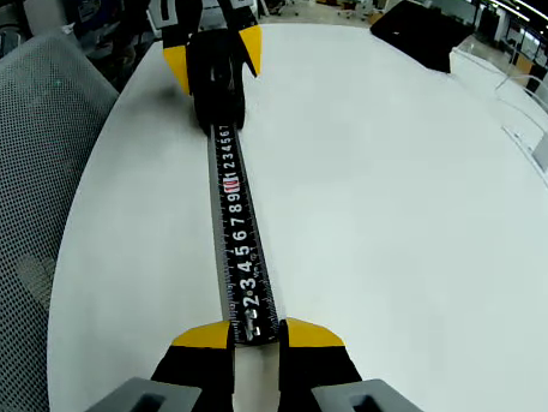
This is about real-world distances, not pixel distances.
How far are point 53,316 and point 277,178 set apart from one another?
19.7cm

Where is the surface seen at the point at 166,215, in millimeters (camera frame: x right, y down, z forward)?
(-75, 7, 167)

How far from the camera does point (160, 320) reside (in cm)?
12.5

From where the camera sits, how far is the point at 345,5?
2.870 meters

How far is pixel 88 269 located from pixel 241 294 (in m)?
0.111

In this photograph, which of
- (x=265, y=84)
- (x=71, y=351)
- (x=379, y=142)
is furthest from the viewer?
(x=265, y=84)

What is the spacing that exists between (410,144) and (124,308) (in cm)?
27.5

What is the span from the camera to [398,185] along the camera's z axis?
7.50 inches

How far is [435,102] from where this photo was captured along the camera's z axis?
28.8cm

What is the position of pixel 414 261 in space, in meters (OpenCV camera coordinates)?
(0.096, 0.038, 0.152)

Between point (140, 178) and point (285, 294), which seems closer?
point (285, 294)

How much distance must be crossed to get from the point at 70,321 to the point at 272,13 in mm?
3749

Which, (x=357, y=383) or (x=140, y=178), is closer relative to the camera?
(x=357, y=383)

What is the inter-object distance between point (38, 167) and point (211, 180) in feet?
0.642

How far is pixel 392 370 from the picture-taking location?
0.363 ft

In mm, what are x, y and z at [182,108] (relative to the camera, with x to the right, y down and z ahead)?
(-98, -105, 248)

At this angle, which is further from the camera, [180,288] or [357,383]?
[180,288]

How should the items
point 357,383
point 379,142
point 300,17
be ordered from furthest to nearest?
point 300,17 → point 379,142 → point 357,383

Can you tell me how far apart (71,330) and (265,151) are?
20.1 cm

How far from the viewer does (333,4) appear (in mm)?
2936

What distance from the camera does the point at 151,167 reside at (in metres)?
0.194

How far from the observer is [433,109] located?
274mm

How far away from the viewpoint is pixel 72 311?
0.386ft
